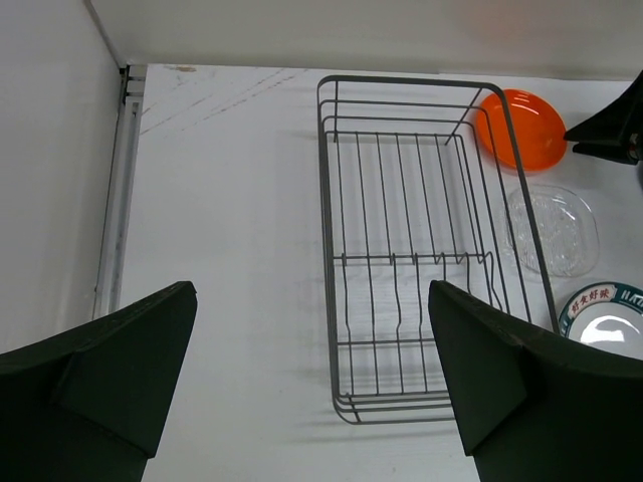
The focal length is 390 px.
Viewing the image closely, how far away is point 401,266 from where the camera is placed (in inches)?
21.01

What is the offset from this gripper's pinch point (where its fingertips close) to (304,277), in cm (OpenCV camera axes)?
(-2.0, 2.4, 36.6)

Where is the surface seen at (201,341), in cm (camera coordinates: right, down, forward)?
(-14.9, 11.6, 47.6)

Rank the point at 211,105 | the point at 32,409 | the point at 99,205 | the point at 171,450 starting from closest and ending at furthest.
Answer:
the point at 32,409 < the point at 171,450 < the point at 99,205 < the point at 211,105

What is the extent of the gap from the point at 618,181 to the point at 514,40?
0.913 ft

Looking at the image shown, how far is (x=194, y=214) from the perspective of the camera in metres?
0.528

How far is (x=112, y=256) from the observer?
503 mm

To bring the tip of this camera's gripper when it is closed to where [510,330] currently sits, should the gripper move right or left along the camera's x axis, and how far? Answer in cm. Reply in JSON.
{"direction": "right", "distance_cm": 5.1}

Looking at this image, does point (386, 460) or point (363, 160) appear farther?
point (363, 160)

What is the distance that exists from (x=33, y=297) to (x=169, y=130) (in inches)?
11.32

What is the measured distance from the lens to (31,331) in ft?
1.287

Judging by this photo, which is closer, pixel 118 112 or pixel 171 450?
pixel 171 450

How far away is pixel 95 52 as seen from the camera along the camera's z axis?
538mm

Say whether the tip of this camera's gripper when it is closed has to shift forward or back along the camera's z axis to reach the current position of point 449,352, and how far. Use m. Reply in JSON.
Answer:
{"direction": "back", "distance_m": 0.020}

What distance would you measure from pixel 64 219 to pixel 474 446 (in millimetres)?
497

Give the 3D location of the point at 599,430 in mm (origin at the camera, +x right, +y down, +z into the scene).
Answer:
(44, 29, 62)

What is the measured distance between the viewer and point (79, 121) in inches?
19.37

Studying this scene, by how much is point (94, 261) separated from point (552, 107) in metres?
0.728

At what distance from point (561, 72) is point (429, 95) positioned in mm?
251

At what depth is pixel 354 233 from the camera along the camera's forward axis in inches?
21.39

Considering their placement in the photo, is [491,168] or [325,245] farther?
[491,168]

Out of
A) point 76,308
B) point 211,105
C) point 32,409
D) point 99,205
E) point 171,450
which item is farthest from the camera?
point 211,105

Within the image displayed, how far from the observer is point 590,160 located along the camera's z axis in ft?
2.068

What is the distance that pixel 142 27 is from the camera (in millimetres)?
549

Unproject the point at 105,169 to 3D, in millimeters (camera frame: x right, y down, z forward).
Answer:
(-308, -109, 550)

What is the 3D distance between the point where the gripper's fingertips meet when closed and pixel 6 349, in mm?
361
